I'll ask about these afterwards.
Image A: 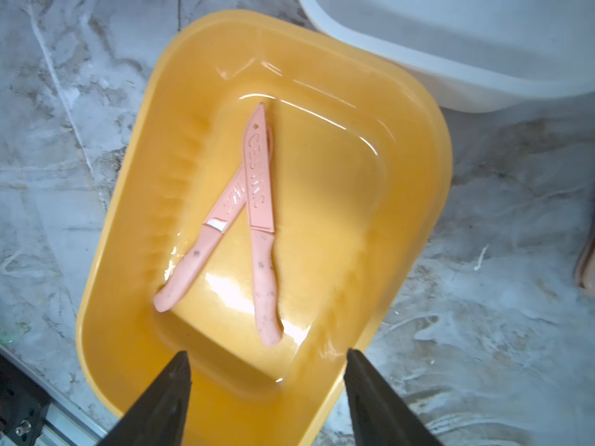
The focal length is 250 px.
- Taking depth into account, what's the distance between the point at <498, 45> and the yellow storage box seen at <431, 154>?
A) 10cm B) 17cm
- A
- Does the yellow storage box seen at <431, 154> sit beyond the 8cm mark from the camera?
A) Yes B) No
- A
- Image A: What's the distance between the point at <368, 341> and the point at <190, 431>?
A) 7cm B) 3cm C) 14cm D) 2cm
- C
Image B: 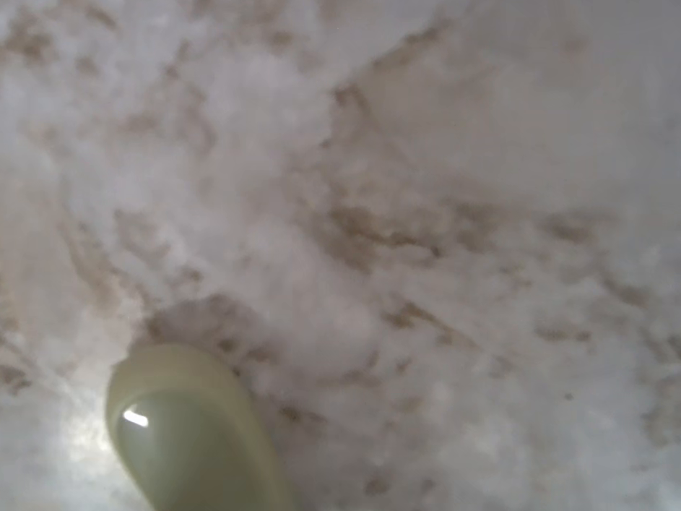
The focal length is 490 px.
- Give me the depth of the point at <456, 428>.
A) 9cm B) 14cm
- A
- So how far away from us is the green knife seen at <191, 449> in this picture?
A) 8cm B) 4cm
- A
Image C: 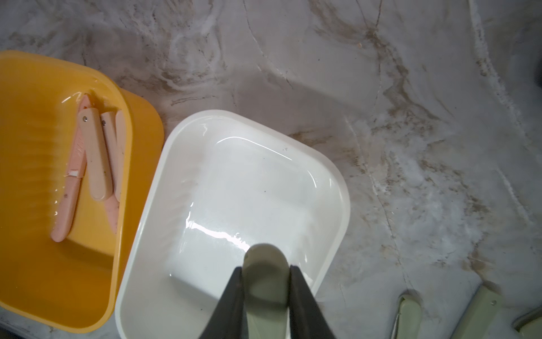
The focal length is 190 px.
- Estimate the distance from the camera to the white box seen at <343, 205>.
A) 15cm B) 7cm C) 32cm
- A
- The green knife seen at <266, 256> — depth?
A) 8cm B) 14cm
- A
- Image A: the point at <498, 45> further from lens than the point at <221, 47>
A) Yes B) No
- A
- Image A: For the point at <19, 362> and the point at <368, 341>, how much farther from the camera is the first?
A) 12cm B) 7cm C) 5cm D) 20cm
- A
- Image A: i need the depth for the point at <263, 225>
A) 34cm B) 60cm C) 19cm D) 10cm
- C
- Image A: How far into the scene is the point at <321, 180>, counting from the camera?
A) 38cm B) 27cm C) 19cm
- C
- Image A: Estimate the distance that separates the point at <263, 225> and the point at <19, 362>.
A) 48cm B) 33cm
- B
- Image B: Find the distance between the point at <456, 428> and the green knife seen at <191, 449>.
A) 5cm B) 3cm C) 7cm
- A
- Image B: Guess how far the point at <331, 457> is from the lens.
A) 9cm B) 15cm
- A
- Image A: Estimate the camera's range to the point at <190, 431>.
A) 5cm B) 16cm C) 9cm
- B
